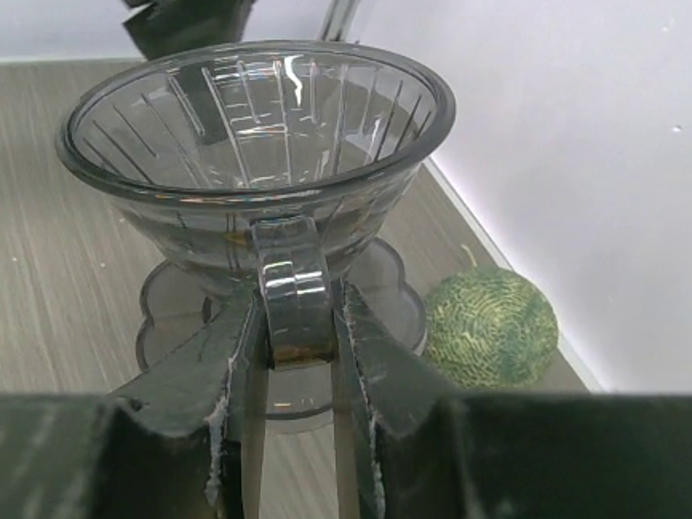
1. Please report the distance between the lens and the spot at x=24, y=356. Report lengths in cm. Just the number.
47.8
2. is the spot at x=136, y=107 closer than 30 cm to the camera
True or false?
True
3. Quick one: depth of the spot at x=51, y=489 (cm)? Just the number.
3.1
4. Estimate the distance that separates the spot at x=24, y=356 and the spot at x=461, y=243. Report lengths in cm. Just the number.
46.3
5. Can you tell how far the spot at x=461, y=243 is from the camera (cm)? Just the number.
72.4
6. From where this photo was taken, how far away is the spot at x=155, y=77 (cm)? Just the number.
18.8
